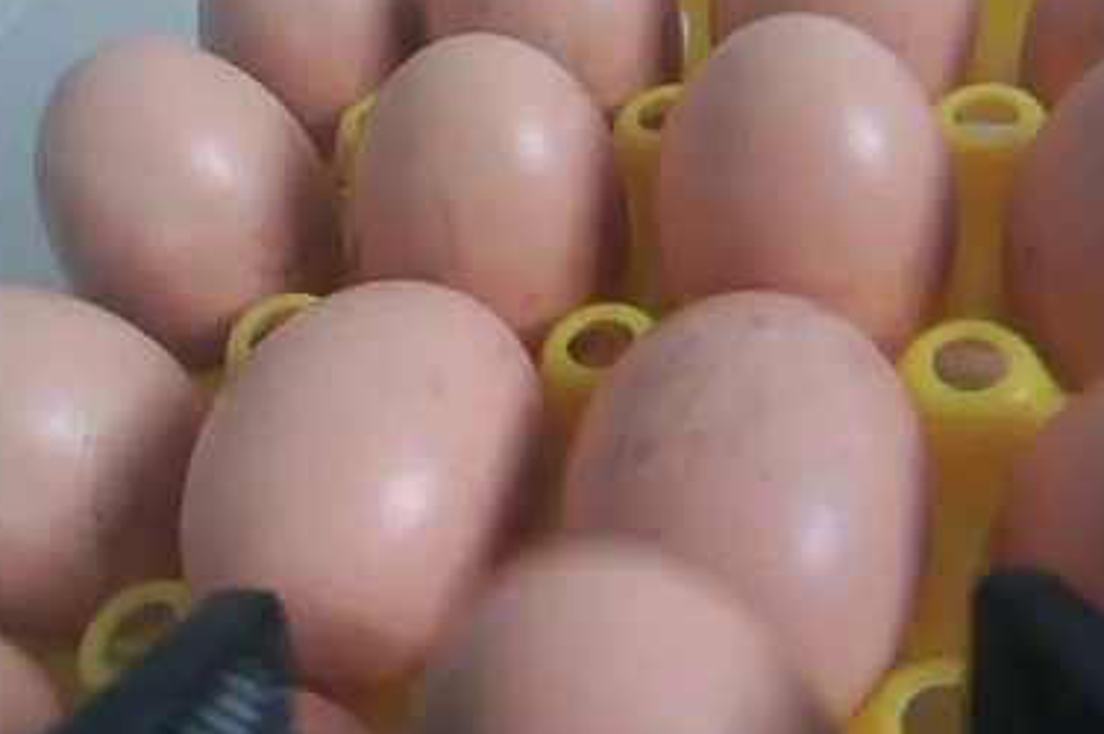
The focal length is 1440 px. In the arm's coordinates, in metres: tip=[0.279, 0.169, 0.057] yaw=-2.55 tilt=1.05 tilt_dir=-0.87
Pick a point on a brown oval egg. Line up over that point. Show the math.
Brown oval egg: at (22, 427)
Spot straight below the gripper: (626, 691)
Offset right in the picture ≈ -0.080 m
Offset up in the picture ≈ 0.050 m
Picture right, in the arm's axes = (cos(yaw), sin(yaw)) = (cos(-2.55), sin(-2.55)) = (-0.830, -0.558)
Picture up, in the arm's axes = (-sin(yaw), cos(yaw)) = (0.558, -0.830)
Move = offset right · picture right + offset up · picture up = -0.080 · (-0.830, -0.558) + 0.050 · (0.558, -0.830) = (0.094, 0.003) m
Target = tip + move = (0.279, 0.169) + (0.094, 0.003) = (0.373, 0.172) m
Length of the move = √(0.094² + 0.003²) = 0.094 m
Lined up before moving (within 0.02 m)? 0.094 ≥ 0.02, so no
